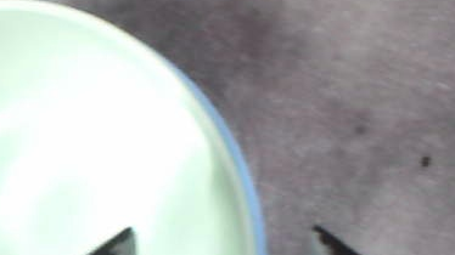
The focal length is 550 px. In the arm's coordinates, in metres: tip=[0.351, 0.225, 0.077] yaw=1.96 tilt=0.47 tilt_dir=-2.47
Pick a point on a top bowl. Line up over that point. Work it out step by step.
Top bowl: at (7, 131)
Going straight down, the gripper lands at: (231, 234)
Error right in the picture ~ -0.084 m
Error up in the picture ~ 0.031 m
Picture right, in the arm's axes = (cos(yaw), sin(yaw)) = (cos(1.96), sin(1.96)) = (-0.379, 0.925)
Picture up, in the arm's axes = (-sin(yaw), cos(yaw)) = (-0.925, -0.379)
Move = error right * picture right + error up * picture up = -0.084 * (-0.379, 0.925) + 0.031 * (-0.925, -0.379) = (0.003, -0.089) m
New position = tip + move = (0.351, 0.225) + (0.003, -0.089) = (0.354, 0.136) m
Distance to move = sqrt(0.003**2 + (-0.089)**2) = 0.089 m
Lined up already (within 0.02 m)? 0.089 >= 0.02, so no
